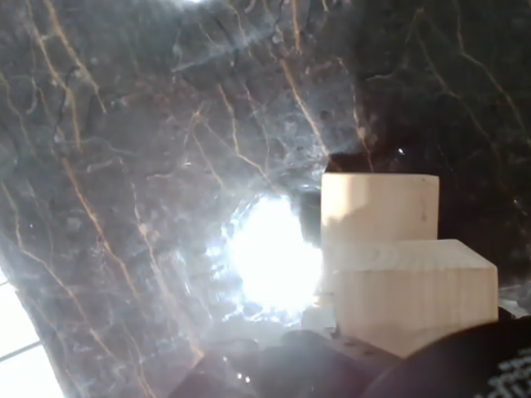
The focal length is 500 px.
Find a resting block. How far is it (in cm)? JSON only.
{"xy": [379, 210], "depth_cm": 24.8}
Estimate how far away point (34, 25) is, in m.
0.303
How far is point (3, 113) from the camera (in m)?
0.307
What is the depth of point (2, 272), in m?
0.314
